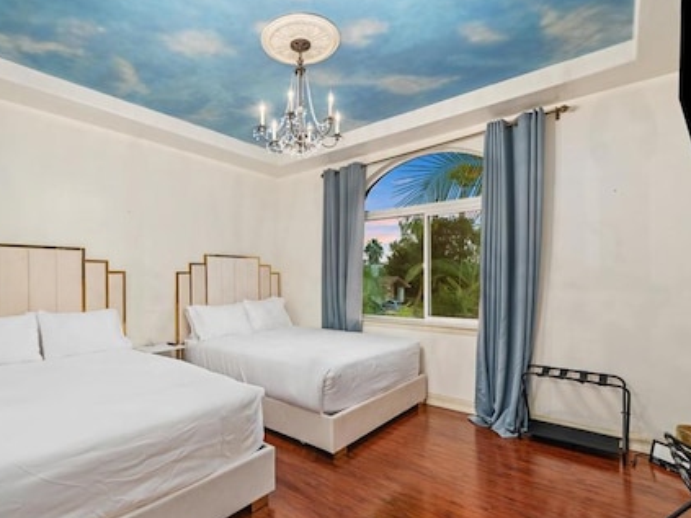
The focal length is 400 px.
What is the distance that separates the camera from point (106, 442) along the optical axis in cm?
137

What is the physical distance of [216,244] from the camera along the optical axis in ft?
14.4

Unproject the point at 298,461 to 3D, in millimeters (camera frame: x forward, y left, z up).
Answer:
(2593, 336, -1368)

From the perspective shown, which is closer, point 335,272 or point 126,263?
point 126,263

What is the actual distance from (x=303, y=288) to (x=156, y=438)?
3.42m

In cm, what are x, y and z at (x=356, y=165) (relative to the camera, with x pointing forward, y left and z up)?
(440, -7, 96)

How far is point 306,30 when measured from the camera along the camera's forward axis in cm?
242

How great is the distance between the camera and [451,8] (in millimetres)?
2500

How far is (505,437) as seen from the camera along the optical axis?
10.5ft

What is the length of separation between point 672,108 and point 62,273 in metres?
4.56

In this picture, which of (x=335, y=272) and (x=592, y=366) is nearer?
(x=592, y=366)

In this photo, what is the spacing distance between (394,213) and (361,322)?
3.97 ft

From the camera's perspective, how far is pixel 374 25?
2575mm

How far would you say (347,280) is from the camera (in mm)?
4362

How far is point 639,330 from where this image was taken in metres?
3.09

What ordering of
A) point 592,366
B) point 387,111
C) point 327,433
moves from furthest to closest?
point 387,111, point 592,366, point 327,433

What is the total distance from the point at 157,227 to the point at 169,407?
2.56 meters

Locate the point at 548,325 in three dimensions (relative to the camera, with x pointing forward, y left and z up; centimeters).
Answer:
(340, -154, -55)

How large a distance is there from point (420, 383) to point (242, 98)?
2.96 m

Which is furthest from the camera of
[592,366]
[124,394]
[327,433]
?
[592,366]

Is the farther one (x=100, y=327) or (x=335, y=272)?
(x=335, y=272)

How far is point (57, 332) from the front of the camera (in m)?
2.60

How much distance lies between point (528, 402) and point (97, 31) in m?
4.05
